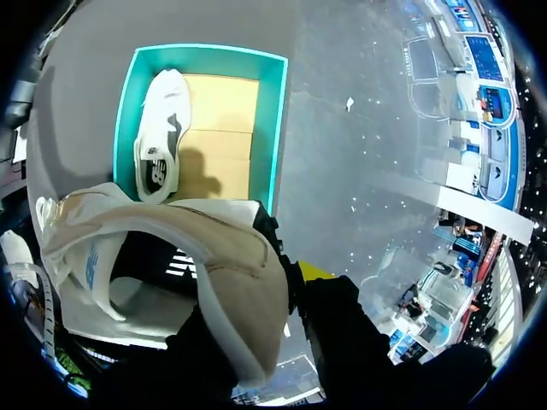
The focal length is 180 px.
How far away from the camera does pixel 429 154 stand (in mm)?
835

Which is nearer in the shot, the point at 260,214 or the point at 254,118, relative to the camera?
the point at 260,214

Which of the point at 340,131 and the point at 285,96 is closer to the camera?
the point at 285,96

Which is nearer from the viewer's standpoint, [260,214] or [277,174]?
[260,214]

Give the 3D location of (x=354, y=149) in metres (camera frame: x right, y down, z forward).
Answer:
(0.265, -0.163, 0.574)

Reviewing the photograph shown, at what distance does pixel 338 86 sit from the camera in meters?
0.49

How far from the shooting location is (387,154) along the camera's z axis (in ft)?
2.14

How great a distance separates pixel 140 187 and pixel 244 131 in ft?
0.89

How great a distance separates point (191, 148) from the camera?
1.249 feet

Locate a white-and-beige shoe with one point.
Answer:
(232, 266)

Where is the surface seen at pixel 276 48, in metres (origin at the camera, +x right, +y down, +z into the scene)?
(-0.003, -0.419, 0.384)

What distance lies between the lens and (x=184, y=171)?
38.7 cm

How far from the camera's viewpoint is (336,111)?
0.51 m

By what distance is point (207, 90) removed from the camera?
0.35 meters

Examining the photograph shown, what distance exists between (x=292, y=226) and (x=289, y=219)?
3.1 cm

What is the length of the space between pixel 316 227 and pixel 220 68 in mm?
547

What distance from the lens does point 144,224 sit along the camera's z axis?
0.07 m

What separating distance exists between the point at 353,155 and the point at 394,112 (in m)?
0.34
